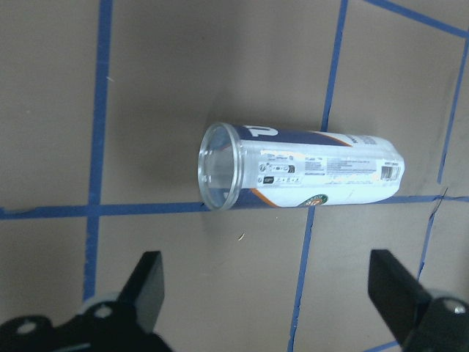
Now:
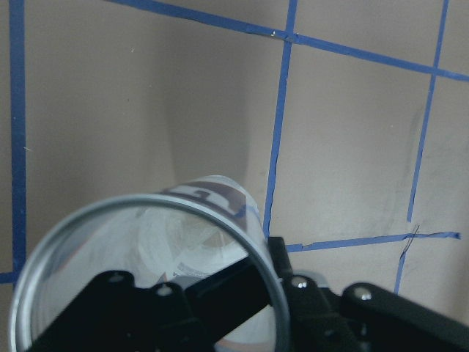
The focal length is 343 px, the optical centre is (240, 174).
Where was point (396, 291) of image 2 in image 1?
[424, 251]
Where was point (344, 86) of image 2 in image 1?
[391, 43]
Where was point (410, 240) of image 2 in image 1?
[439, 201]
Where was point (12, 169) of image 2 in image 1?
[95, 98]
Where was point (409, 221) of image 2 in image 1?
[439, 183]
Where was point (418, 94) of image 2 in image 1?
[454, 58]
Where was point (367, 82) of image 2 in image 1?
[411, 41]
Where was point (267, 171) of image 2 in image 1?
[320, 122]
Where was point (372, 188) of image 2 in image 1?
[409, 147]
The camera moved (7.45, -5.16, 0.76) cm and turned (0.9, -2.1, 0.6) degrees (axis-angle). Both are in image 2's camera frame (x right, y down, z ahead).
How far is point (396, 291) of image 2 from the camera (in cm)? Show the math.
Match in image 1: (424, 251)
Lens distortion: small
Without the rotation = (424, 251) rotated by (-0.9, 2.1, -0.6) degrees = (442, 256)
Parallax in x = 442 - 396 = 46 px
Pixels from centre = 442 - 240 = 202 px
Depth = (focal length · move right - pixels from centre · move ahead) / parallax = (343 · 7.45 - 202 · 0.76) / 46 = (2555.35 - 153.52) / 46 = 2401.83 / 46 = 52.2 cm
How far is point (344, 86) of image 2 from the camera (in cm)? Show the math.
Match in image 1: (391, 43)
Lens distortion: small
Without the rotation = (391, 43) rotated by (-0.9, 2.1, -0.6) degrees = (404, 45)
Parallax in x = 404 - 344 = 60 px
Pixels from centre = 404 - 240 = 164 px
Depth = (focal length · move right - pixels from centre · move ahead) / parallax = (343 · 7.45 - 164 · 0.76) / 60 = (2555.35 - 124.64) / 60 = 2430.71 / 60 = 40.5 cm
